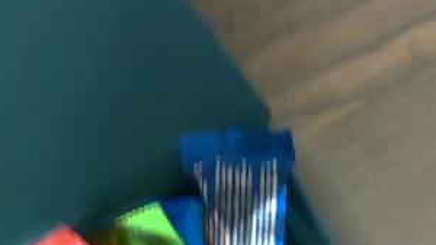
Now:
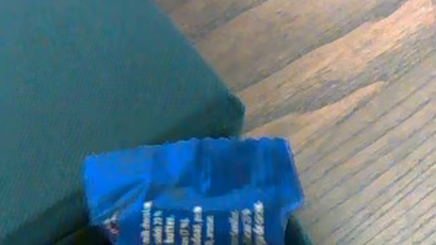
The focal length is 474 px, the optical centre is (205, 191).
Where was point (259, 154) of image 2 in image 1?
[279, 139]
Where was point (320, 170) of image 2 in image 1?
[319, 158]
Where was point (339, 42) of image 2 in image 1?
[339, 69]
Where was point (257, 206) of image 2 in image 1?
[276, 163]
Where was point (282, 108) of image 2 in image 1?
[296, 113]
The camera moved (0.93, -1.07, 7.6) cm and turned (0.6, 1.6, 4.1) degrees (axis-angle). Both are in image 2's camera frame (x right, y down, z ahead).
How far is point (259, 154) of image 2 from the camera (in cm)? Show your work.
Same point in image 1: (279, 139)
Lens distortion: small
Corrected for the turn = (279, 139) rotated by (-0.6, -1.6, -4.1) degrees = (262, 140)
Disparity in y = 140 - 154 = -14 px
Pixels from centre = 140 - 191 = -51 px
Depth = (focal length * move down - pixels from centre * move ahead) / disparity = (474 * (-1.07) - (-51) * 7.6) / (-14) = (-507.18 - (-387.6)) / (-14) = -119.58 / (-14) = 8.5 cm
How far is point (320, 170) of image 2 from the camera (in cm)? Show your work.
Same point in image 1: (319, 158)
Lens distortion: small
Corrected for the turn = (319, 158) rotated by (-0.6, -1.6, -4.1) degrees = (303, 156)
Disparity in x = 303 - 320 = -17 px
Pixels from centre = 303 - 205 = 98 px
Depth = (focal length * move right - pixels from centre * move ahead) / disparity = (474 * 0.93 - 98 * 7.6) / (-17) = (440.82 - 744.8) / (-17) = -303.98 / (-17) = 17.9 cm
